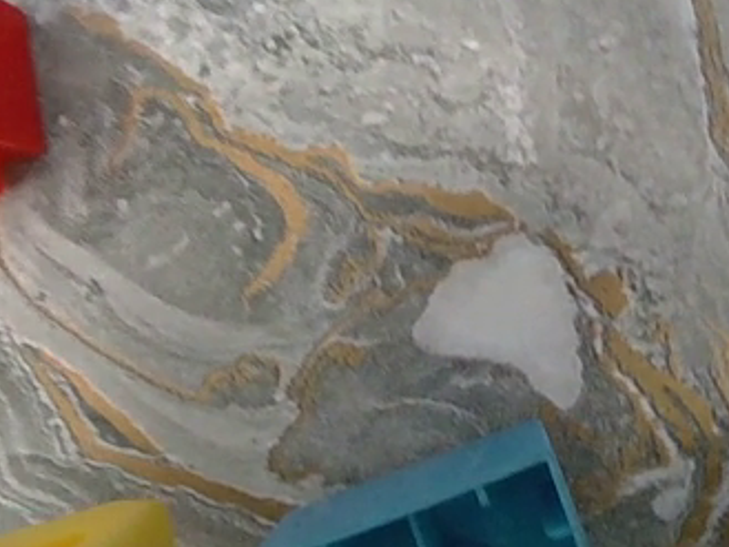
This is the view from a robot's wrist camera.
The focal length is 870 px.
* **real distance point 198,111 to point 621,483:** 7.0cm
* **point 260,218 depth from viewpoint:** 11.0cm
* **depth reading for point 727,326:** 10.2cm
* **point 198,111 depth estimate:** 11.1cm
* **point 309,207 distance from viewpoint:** 10.9cm
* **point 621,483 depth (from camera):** 10.4cm
